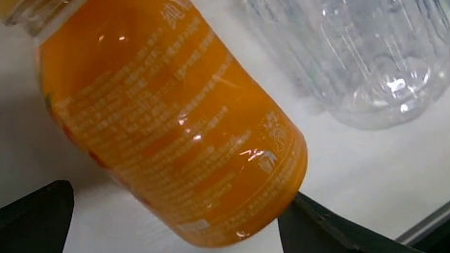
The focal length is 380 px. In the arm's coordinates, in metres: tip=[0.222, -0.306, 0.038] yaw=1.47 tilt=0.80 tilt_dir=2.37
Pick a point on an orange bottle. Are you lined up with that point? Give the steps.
Orange bottle: at (143, 86)
Where the gripper would land if lowered vertically: (172, 193)
Offset right in the picture ≈ -0.025 m
Offset up in the picture ≈ 0.046 m
Picture right, in the arm's axes = (cos(yaw), sin(yaw)) = (cos(1.47), sin(1.47)) = (0.101, 0.995)
Picture up, in the arm's axes = (-sin(yaw), cos(yaw)) = (-0.995, 0.101)
Move = offset right × picture right + offset up × picture up = -0.025 × (0.101, 0.995) + 0.046 × (-0.995, 0.101) = (-0.048, -0.020) m
Target = tip + move = (0.222, -0.306) + (-0.048, -0.020) = (0.174, -0.326) m
Length of the move = √((-0.048)² + (-0.020)²) = 0.052 m
Lined up (within 0.02 m)? 0.052 ≥ 0.02, so no
